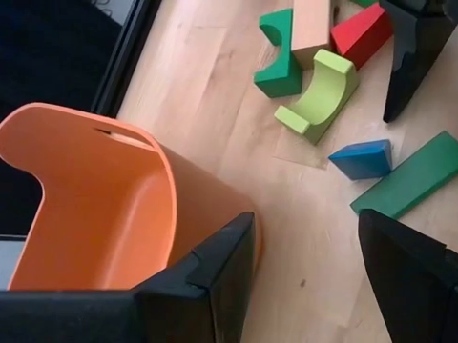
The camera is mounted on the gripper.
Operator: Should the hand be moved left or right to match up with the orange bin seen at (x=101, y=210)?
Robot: left
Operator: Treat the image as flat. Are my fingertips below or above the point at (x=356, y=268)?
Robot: above
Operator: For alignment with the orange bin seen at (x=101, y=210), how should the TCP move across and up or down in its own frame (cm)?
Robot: 17.0 cm to the left and 7.2 cm down
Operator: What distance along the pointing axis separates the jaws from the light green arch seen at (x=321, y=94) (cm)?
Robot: 14.5 cm
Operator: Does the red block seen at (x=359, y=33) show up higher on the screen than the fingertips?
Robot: yes
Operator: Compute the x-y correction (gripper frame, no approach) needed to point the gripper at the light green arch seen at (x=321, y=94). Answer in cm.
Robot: 2.4 cm to the right and 3.2 cm up
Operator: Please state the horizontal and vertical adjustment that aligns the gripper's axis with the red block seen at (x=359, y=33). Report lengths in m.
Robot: 0.047 m to the right and 0.074 m up
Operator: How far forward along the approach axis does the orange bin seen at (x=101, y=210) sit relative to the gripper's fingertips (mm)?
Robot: 157 mm
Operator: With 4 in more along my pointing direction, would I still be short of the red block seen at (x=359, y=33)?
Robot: yes
